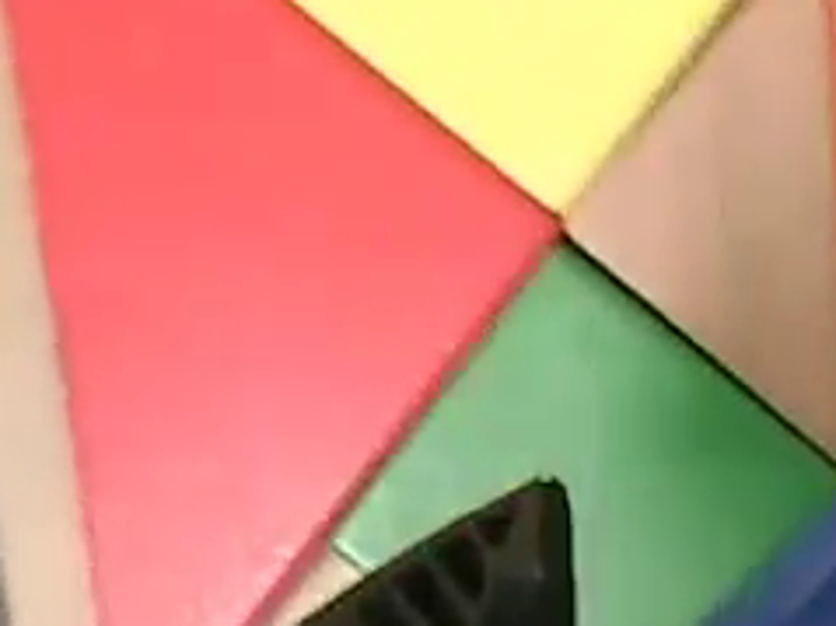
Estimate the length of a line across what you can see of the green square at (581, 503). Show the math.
Real span: about 3.4 cm
Endpoints: (442, 392), (716, 610)
Span in pixels = sqrt((716 - 442)^2 + (610 - 392)^2) = 350 px
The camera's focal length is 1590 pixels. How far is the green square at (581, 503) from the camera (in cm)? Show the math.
Distance from the camera = focal length * real span / span in pixels = 1590 * 3.4 / 350 = 15.4 cm
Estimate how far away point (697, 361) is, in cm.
14.9
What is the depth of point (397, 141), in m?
0.149
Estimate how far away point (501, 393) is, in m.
0.152
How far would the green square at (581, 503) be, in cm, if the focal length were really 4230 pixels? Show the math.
Distance from the camera = focal length * real span / span in pixels = 4230 * 3.4 / 350 = 41.1 cm
